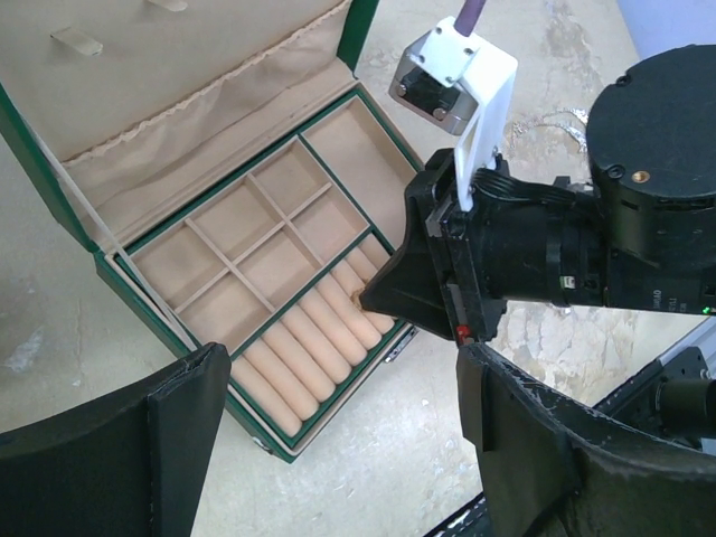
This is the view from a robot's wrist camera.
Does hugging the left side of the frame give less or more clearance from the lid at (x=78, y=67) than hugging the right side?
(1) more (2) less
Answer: 2
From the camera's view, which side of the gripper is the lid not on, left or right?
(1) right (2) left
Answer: 1
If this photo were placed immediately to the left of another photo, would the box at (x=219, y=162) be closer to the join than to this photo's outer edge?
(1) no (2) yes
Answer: 1
